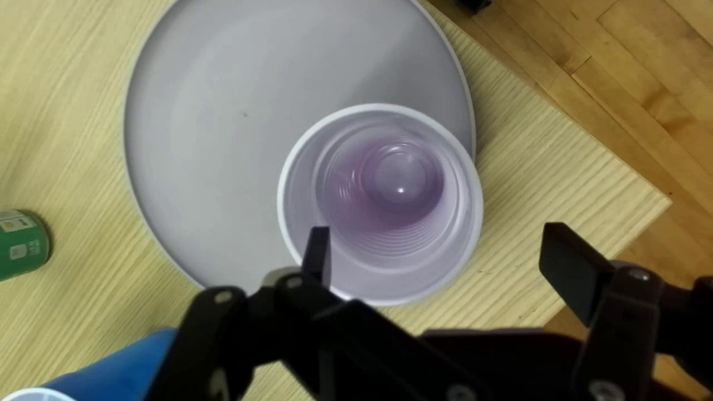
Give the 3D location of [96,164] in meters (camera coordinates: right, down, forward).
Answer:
(-0.219, -0.031, 0.341)

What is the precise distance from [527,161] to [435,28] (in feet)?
0.365

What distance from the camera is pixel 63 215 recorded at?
352mm

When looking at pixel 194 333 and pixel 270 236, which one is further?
pixel 270 236

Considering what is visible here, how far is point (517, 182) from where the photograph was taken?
0.287 m

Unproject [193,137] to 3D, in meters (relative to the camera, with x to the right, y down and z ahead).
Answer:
(-0.131, -0.050, 0.322)

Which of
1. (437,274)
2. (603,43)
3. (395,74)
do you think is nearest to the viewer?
(437,274)

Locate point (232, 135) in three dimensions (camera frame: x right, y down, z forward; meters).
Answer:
(-0.099, -0.051, 0.318)

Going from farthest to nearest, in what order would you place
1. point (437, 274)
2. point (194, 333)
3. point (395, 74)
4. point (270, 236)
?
point (270, 236) > point (395, 74) > point (437, 274) > point (194, 333)

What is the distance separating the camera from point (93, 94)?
33.4 cm

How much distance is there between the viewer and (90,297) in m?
0.358

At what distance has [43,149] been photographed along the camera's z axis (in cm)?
34.7

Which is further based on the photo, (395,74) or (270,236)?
(270,236)

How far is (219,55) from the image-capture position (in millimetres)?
310

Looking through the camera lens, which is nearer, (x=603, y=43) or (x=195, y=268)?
(x=195, y=268)

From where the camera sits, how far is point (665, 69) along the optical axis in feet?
2.937

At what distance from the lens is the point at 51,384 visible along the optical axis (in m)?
0.242

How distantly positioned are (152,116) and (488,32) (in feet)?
2.749

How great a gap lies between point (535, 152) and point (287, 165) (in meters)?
0.183

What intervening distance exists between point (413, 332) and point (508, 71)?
203 mm

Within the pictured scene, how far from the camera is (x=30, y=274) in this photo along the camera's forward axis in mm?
365

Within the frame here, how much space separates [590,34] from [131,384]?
1.040 m

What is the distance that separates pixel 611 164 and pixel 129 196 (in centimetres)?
36.7
